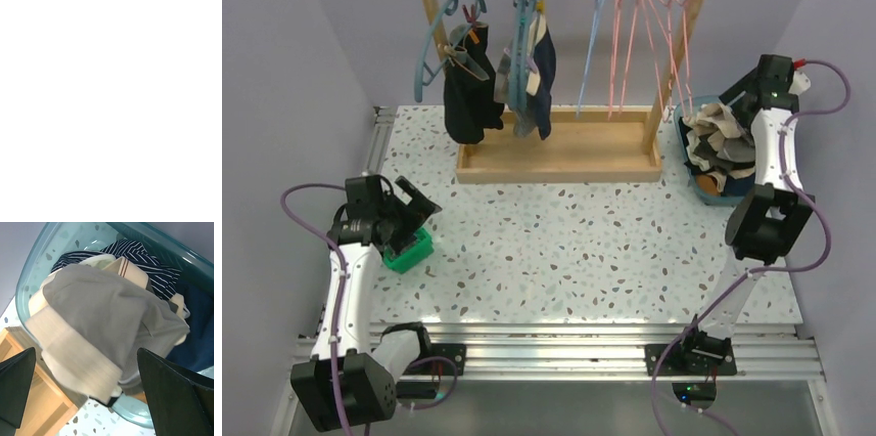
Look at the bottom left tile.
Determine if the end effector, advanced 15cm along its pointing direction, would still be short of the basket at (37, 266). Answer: yes
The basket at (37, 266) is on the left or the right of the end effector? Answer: left
